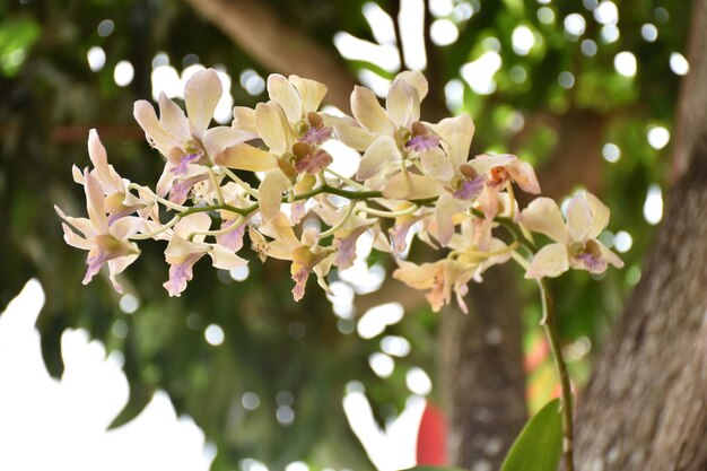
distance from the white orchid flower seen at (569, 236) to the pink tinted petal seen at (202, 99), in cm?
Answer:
They're about 23.1 cm apart.
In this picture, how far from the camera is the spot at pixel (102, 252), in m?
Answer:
Its depth is about 0.916 m.
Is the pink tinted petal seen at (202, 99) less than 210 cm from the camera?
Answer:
yes
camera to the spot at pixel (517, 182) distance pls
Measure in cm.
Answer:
Estimated at 94.8 cm.
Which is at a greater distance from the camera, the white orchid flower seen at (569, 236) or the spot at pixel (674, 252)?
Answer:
The spot at pixel (674, 252), by depth.
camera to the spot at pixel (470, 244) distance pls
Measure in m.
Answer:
About 1.026 m from the camera.
